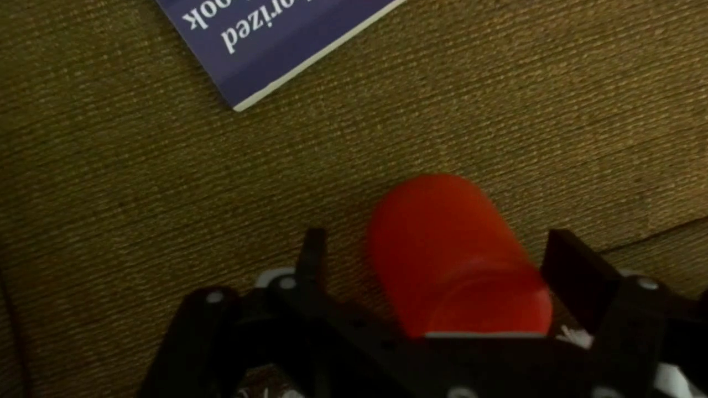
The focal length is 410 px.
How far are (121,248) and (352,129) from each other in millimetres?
138

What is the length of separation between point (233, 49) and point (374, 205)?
0.107 m

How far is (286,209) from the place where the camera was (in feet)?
0.718

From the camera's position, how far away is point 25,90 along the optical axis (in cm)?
20.8

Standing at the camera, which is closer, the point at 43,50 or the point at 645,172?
the point at 43,50

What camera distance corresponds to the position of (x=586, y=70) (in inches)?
8.74

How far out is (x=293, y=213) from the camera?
220 mm

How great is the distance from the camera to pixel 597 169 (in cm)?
23.2

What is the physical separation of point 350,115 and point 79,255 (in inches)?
6.38

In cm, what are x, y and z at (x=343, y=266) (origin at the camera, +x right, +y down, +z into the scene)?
(-0.8, 3.6, 22.6)

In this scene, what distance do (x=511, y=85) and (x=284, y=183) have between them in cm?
13.4

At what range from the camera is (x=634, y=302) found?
0.346ft

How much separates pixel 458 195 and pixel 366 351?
12.9cm

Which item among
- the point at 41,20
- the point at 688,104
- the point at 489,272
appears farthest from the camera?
the point at 688,104

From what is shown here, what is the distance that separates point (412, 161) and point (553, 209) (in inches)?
3.50

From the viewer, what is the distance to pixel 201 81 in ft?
0.689

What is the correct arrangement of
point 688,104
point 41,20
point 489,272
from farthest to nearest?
point 688,104 → point 41,20 → point 489,272

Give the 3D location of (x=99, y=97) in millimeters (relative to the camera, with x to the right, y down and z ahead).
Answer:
(-132, -53, 208)

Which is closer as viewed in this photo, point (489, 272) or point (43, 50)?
point (489, 272)

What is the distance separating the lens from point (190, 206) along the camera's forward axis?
21.6 centimetres

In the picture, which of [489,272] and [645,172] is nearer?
[489,272]

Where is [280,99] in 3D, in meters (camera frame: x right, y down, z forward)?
(-0.040, -0.054, 0.213)

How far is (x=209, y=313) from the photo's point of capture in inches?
3.95
